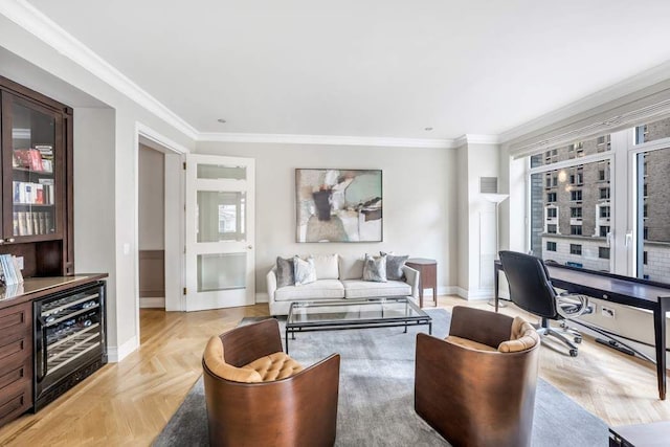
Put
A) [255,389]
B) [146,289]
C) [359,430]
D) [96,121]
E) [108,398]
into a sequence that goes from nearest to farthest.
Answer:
[255,389]
[359,430]
[108,398]
[96,121]
[146,289]

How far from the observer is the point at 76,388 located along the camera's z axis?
2244 millimetres

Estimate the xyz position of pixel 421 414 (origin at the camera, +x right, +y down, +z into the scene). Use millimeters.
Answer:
(565, 1246, 1849)

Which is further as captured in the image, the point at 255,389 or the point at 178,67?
the point at 178,67

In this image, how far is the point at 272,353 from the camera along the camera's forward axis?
2014 millimetres

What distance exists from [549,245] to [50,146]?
581cm

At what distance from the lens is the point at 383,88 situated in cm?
288

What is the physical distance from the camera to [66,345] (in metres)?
2.24

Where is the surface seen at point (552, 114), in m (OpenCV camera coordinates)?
(2.75, -1.38, 3.58)

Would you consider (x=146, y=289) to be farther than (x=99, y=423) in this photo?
Yes

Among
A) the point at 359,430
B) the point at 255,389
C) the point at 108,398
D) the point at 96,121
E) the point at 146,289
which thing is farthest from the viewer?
the point at 146,289

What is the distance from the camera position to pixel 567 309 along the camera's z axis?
9.18 feet

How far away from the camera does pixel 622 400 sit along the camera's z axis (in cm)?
209

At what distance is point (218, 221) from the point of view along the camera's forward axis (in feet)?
13.8

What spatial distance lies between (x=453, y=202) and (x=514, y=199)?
2.90ft

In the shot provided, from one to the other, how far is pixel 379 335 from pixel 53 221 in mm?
3274

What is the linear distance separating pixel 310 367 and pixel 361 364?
1.41 metres

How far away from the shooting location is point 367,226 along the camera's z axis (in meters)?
4.63

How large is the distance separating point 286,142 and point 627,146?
4.16 m

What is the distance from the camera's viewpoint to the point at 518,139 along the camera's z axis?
423cm

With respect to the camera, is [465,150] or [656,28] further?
[465,150]

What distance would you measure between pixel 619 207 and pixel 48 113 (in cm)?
553

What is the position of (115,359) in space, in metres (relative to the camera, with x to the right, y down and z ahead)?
(-2.06, 1.28, 2.66)
